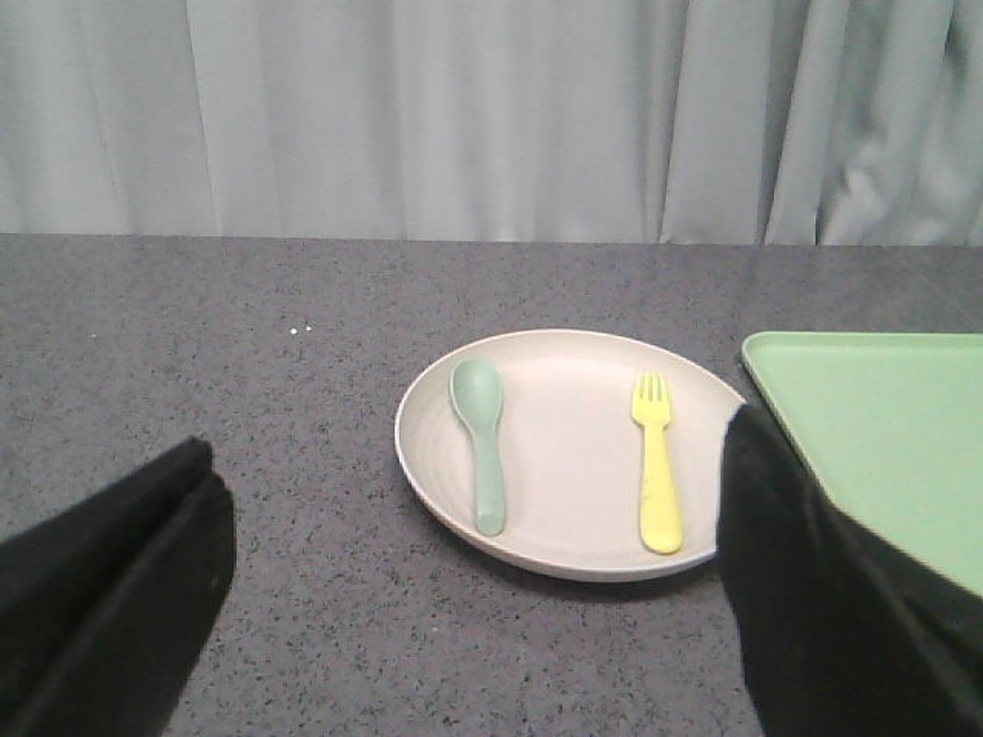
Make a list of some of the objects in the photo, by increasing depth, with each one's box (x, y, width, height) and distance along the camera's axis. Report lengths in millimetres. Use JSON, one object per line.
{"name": "yellow fork", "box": [631, 373, 51, 181], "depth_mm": 413}
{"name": "green spoon", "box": [450, 359, 55, 177], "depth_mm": 499}
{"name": "green tray", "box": [743, 332, 240, 265], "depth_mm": 507}
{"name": "gray curtain", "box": [0, 0, 983, 246], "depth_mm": 705}

